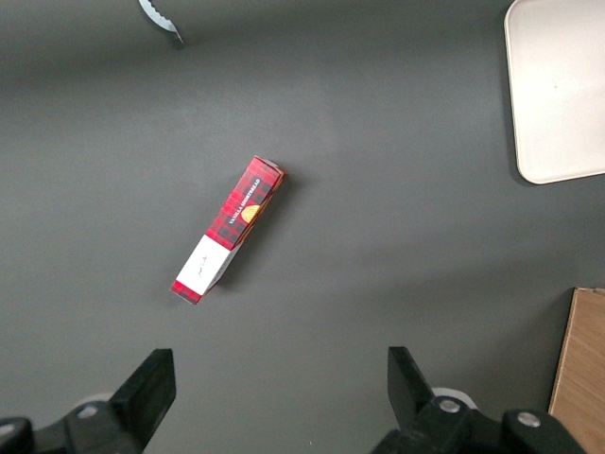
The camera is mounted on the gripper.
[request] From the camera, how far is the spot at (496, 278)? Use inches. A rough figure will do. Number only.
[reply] 22
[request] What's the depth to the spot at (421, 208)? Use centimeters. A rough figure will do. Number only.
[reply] 55
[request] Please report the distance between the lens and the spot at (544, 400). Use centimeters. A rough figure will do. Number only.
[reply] 61
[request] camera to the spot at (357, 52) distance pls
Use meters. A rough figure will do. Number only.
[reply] 0.51
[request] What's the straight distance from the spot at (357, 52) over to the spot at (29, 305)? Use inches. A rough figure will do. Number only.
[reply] 25
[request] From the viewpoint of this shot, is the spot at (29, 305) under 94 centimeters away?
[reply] Yes.
